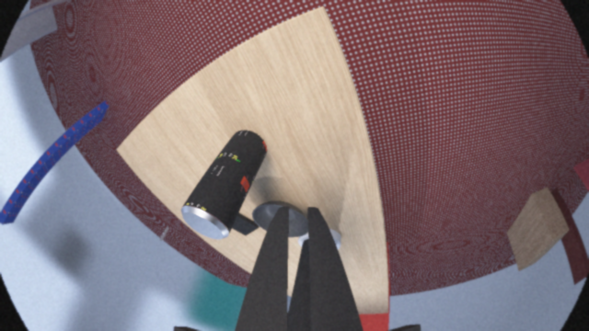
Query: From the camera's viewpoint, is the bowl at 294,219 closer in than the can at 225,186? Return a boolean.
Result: false
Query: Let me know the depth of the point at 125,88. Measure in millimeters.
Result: It's 1057 mm away.
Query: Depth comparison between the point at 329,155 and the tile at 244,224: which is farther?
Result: Probably the tile at 244,224.
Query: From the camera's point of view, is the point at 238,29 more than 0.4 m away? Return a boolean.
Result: true
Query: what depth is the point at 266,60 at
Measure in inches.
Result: Roughly 7.2 in from the viewpoint.
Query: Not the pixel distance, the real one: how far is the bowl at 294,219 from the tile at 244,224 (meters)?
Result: I'd say 0.125 m.
